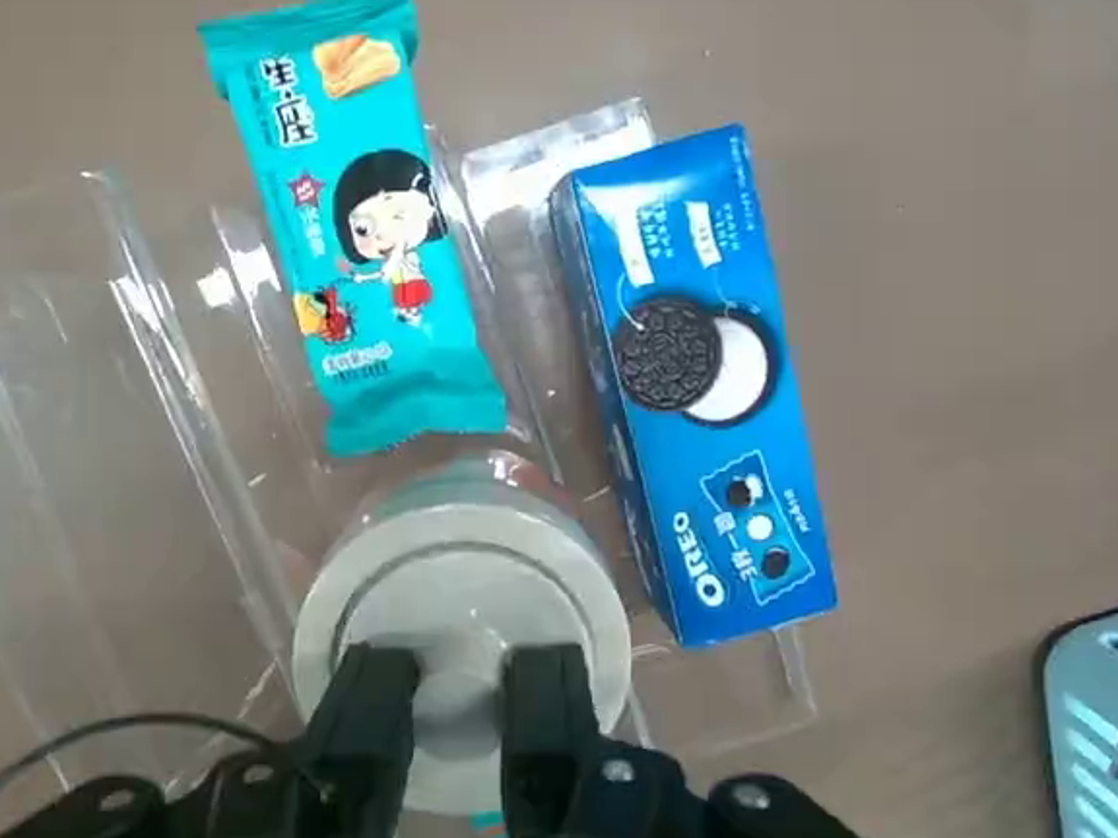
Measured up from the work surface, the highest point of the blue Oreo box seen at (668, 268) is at 0.085 m.
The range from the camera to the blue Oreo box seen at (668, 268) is 0.249 m.
